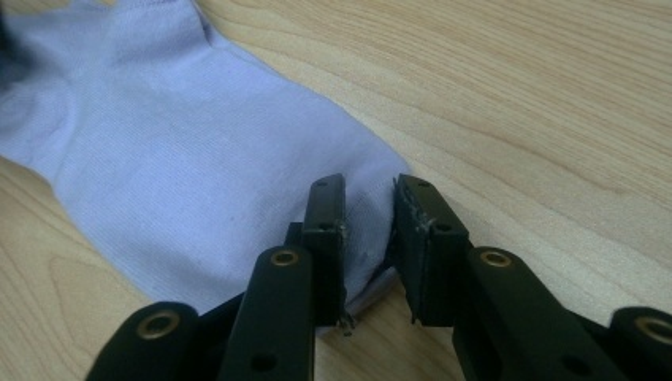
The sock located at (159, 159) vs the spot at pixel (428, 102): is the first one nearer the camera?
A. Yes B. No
A

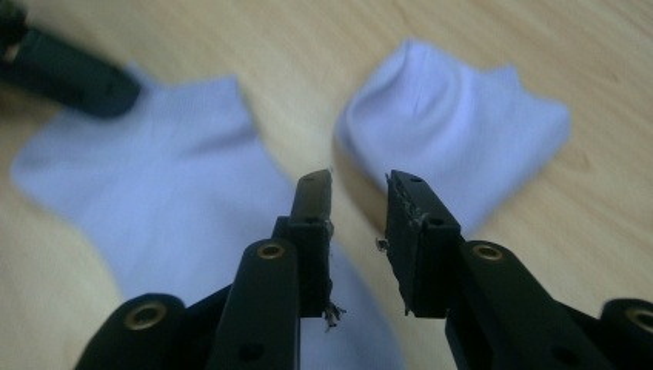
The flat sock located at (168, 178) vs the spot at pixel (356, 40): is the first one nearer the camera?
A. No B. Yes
B

